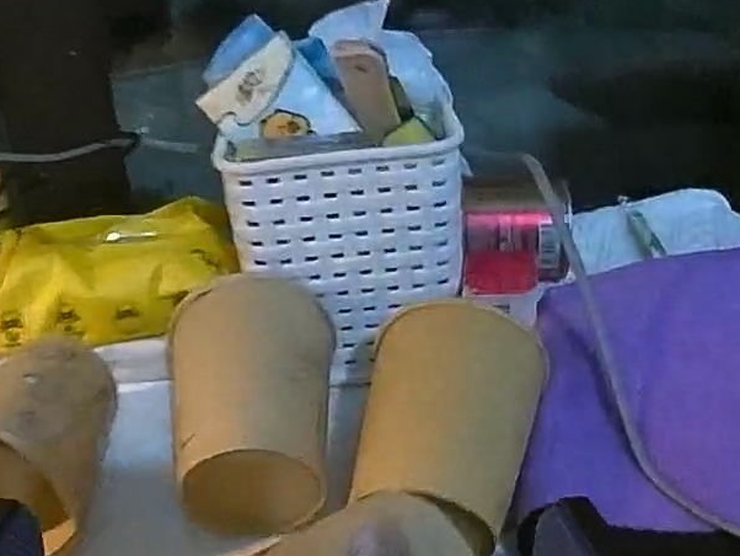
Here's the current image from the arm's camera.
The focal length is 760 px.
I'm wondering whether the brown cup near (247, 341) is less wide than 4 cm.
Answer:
Nope
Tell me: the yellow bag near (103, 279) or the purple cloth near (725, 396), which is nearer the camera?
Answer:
purple cloth
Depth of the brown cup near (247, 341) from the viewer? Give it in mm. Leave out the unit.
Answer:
286
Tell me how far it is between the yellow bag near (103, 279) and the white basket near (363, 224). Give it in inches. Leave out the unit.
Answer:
4.9
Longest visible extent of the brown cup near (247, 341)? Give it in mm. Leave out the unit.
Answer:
100
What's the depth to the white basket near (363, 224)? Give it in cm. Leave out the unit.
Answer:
30.5
